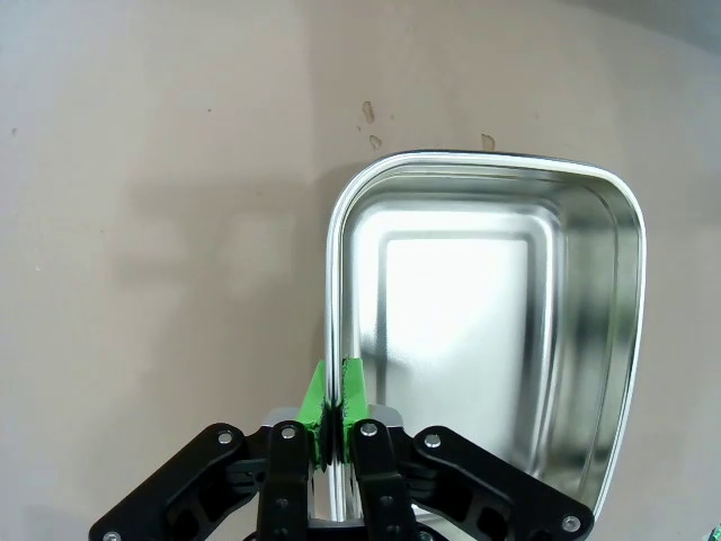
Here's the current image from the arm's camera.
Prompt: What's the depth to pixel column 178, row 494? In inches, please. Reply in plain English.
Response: From the lens, pixel column 178, row 494 is about 3.2 inches away.

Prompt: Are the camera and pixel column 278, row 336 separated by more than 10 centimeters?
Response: yes

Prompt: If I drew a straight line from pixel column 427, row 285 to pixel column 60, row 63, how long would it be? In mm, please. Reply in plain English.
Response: A straight line from pixel column 427, row 285 to pixel column 60, row 63 would be 221 millimeters long.

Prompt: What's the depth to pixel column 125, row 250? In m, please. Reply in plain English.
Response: In this image, the depth of pixel column 125, row 250 is roughly 0.167 meters.

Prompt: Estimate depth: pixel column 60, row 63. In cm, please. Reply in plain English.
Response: The distance between the lens and pixel column 60, row 63 is 14.9 centimeters.

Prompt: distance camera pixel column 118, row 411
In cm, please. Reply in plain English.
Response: Pixel column 118, row 411 lies at roughly 17.6 centimeters from the camera.

